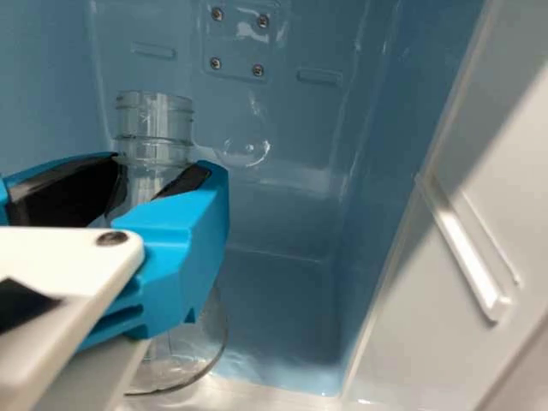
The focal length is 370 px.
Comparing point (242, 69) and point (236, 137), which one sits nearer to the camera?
point (242, 69)

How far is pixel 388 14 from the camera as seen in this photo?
215mm

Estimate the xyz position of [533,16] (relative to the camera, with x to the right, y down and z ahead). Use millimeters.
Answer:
(67, -48, 95)

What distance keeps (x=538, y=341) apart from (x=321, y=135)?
0.20 meters

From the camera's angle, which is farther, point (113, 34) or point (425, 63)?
point (113, 34)

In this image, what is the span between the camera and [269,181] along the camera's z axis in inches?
11.27

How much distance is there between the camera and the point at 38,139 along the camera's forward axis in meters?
0.23

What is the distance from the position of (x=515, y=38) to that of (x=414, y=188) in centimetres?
6.0

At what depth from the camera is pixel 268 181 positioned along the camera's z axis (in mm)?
287

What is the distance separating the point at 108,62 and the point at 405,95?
18.9 cm

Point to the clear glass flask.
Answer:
(155,128)

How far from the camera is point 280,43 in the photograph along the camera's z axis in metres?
0.23

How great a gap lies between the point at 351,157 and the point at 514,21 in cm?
16.1

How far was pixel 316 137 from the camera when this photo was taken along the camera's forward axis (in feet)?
0.86

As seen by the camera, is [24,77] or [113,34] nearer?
[24,77]

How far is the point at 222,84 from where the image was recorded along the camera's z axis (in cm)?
25.0

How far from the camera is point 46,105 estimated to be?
0.747 ft

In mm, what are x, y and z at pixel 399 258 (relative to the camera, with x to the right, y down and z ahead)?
(52, 21, 150)
